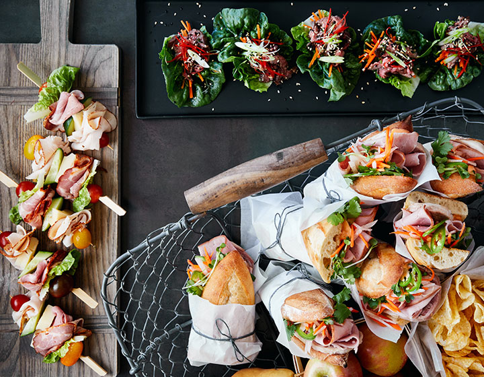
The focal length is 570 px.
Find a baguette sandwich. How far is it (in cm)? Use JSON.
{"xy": [396, 289], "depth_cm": 48.7}
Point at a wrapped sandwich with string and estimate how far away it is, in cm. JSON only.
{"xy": [221, 304], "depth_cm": 54.1}
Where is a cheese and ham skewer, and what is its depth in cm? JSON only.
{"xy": [60, 336], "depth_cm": 64.5}
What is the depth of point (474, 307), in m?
0.53
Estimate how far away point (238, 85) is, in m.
0.68
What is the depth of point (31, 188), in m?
0.66
